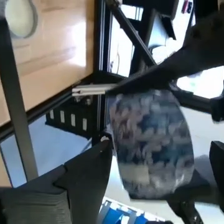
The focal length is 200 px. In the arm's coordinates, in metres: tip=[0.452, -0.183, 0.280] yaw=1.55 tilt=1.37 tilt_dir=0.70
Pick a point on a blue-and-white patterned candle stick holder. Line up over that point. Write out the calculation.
Blue-and-white patterned candle stick holder: pixel (151, 142)
Going straight down, the gripper lands at: (7, 103)
Gap right in the picture ≈ -0.001 m
Gap up in the picture ≈ 0.015 m (as if seen from straight overhead; perspective puts the point's pixel below the landing spot)
Picture right, in the arm's axes = (cos(yaw), sin(yaw)) = (cos(1.55), sin(1.55)) = (0.021, 1.000)
Picture up, in the arm's axes = (-sin(yaw), cos(yaw)) = (-1.000, 0.021)
Move = gap right · picture right + gap up · picture up = -0.001 · (0.021, 1.000) + 0.015 · (-1.000, 0.021) = (-0.015, -0.001) m
New position = tip + move = (0.452, -0.183) + (-0.015, -0.001) = (0.437, -0.184) m
Distance to move = √((-0.015)² + (-0.001)²) = 0.015 m
Lined up already (within 0.02 m)? 0.015 < 0.02, so yes
